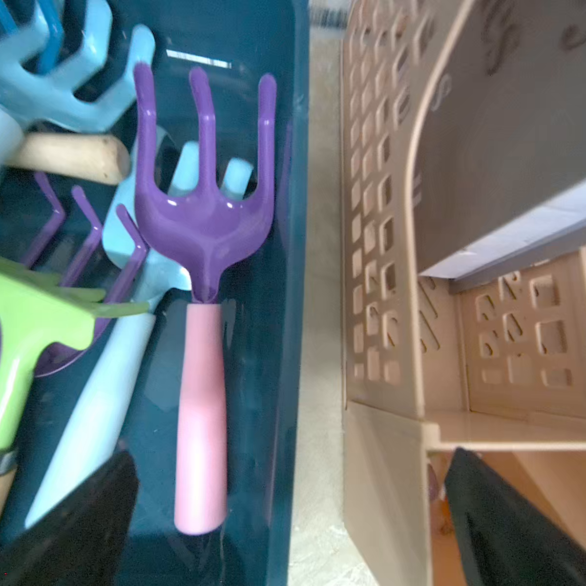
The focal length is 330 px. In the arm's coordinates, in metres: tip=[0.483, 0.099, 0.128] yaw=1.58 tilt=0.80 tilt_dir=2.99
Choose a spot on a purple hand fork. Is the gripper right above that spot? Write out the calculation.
Purple hand fork: at (201, 228)
Spot straight below the gripper: (286, 465)
Gap right in the image ≈ -0.042 m
Gap up in the image ≈ 0.102 m
Image right, in the arm's axes = (cos(yaw), sin(yaw)) = (cos(1.58), sin(1.58)) = (-0.009, 1.000)
Image up, in the arm's axes = (-sin(yaw), cos(yaw)) = (-1.000, -0.009)
Move = gap right * image right + gap up * image up = -0.042 * (-0.009, 1.000) + 0.102 * (-1.000, -0.009) = (-0.102, -0.043) m
Goal = tip + move = (0.483, 0.099) + (-0.102, -0.043) = (0.381, 0.056) m
Distance to move = sqrt((-0.102)^2 + (-0.043)^2) = 0.111 m
Lined up (within 0.02 m)? 0.111 >= 0.02, so no
